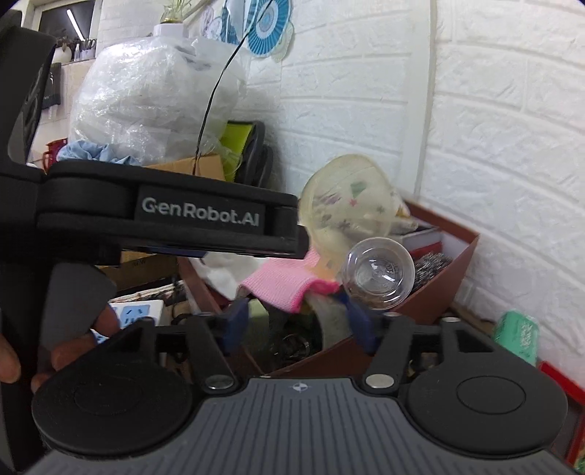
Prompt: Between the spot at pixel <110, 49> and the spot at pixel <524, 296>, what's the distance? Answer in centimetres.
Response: 83.8 cm

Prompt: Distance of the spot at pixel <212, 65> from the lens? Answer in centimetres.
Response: 46.2 cm

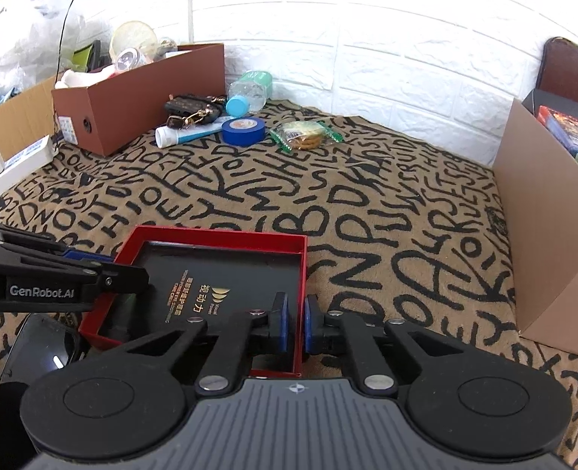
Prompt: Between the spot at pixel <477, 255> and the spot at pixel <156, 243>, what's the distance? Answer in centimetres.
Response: 26.4 cm

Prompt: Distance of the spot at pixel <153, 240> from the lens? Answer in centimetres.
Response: 20.7 cm

